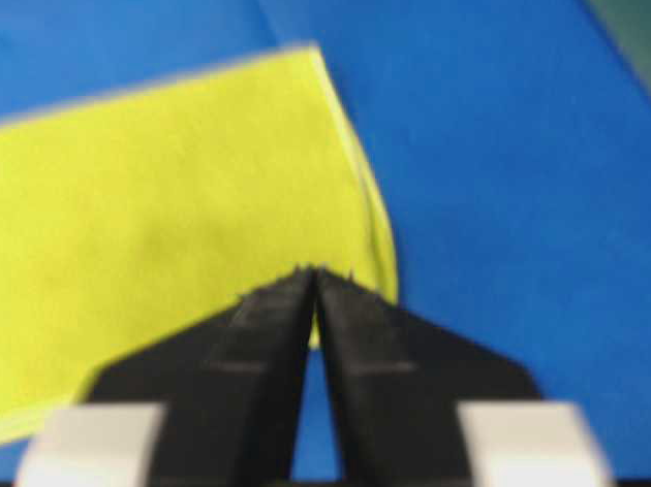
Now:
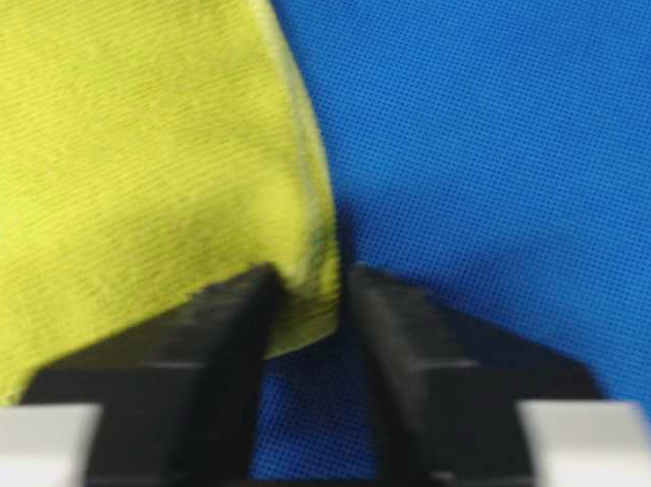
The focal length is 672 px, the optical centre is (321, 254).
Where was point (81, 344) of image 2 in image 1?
on the gripper
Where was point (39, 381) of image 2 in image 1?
on the gripper
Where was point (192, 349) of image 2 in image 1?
on the gripper
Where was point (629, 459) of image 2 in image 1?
on the gripper
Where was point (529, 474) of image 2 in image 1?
on the gripper
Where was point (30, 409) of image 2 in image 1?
on the gripper
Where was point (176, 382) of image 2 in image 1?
on the gripper
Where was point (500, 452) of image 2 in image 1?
on the gripper
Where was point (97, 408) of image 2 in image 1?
on the gripper
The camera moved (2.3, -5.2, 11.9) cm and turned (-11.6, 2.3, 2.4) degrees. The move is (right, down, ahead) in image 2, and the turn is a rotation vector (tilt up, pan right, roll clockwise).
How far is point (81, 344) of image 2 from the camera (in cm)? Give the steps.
Same point in image 1: it moves with the camera, so can't triangulate
Depth by eye ≈ 9.2 cm
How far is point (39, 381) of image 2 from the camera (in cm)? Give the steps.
Same point in image 1: it moves with the camera, so can't triangulate
Depth by eye ≈ 8.0 cm
